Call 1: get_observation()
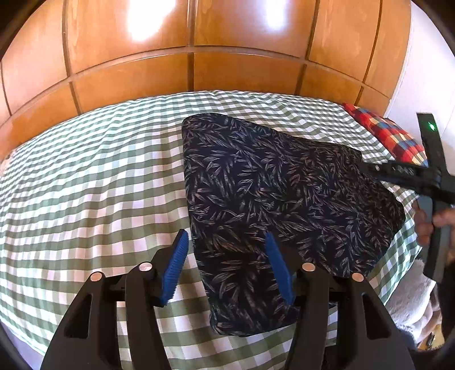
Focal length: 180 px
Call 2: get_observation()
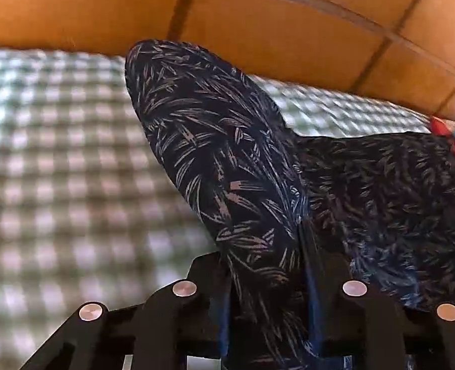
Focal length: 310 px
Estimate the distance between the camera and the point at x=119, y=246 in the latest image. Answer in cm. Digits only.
19.5
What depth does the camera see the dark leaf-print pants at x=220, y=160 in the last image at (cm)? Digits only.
11.5
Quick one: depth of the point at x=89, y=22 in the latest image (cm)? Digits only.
36.2
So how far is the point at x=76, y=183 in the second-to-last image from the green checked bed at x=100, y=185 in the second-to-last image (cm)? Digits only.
5.1
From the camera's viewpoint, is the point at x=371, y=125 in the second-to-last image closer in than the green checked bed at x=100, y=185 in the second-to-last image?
No
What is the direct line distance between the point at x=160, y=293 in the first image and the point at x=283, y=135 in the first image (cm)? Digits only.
27.3
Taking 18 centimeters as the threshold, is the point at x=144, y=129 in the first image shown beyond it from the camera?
Yes
